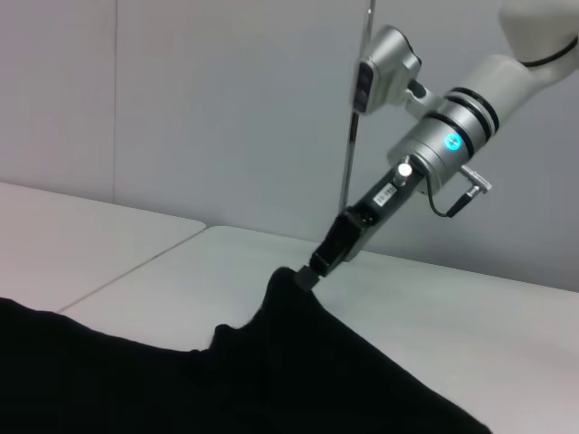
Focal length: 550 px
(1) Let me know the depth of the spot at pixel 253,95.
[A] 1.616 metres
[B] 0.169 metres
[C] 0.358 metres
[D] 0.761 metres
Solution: D
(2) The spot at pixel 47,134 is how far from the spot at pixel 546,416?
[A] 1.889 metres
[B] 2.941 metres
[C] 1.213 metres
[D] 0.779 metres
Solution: D
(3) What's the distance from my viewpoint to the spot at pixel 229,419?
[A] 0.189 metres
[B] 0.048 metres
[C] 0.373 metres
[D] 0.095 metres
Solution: C
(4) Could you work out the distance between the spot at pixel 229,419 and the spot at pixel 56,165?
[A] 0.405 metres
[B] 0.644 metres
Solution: B
